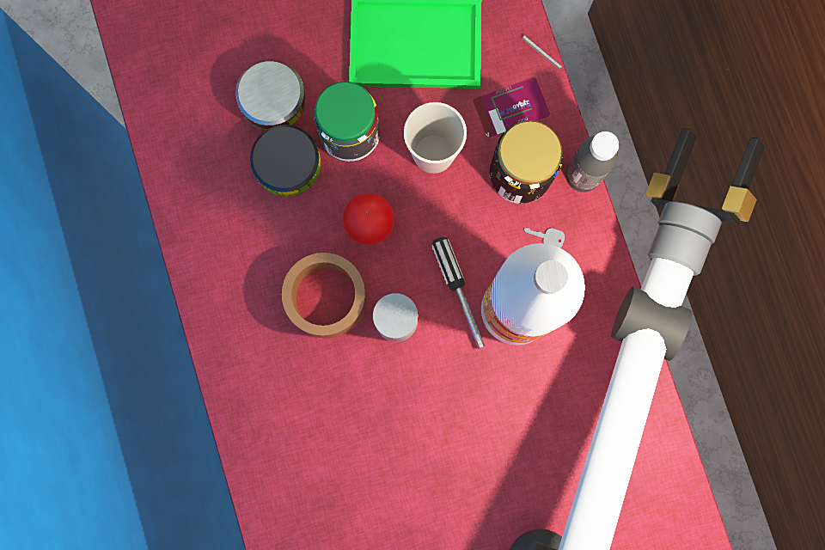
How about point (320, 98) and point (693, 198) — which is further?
point (693, 198)

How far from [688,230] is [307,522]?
22.13 inches

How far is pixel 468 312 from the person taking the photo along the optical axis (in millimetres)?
1192

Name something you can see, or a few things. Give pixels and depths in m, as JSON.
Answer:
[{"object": "can", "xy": [271, 94], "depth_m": 1.209}]

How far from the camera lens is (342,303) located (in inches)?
47.60

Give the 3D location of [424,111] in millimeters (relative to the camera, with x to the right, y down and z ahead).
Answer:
(15, -194, 1158)

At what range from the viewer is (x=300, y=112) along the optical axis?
1.225 meters

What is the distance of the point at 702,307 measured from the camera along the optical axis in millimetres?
2009

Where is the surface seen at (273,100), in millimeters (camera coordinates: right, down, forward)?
(-172, -215, 1208)

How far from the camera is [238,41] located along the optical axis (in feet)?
4.116

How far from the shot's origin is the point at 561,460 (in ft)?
3.882

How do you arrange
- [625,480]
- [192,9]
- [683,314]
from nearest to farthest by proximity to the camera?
1. [625,480]
2. [683,314]
3. [192,9]

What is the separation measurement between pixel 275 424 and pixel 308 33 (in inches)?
19.68

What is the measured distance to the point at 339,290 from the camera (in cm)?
121.1

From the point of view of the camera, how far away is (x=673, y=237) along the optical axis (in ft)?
3.539

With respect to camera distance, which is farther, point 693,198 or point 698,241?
point 693,198

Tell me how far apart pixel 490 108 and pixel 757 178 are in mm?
547

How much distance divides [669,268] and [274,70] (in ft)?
1.755
